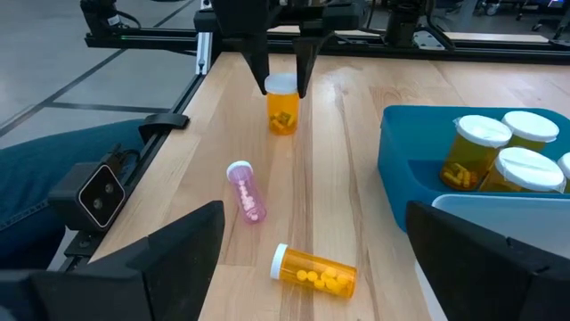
Which of the two, the slim pink bottle or the white cap located at [484, 130], is farther from the gripper's fingertips right now?
a) the slim pink bottle
b) the white cap

b

In terms of the image's left and right, which way does the slim pink bottle go to reach the teal bin located at [419, 126]?
a) left
b) right

b

Does a forward translation of 10 cm carry the gripper's fingertips past the point level with the teal bin located at [419, 126]?
a) Yes
b) No

b

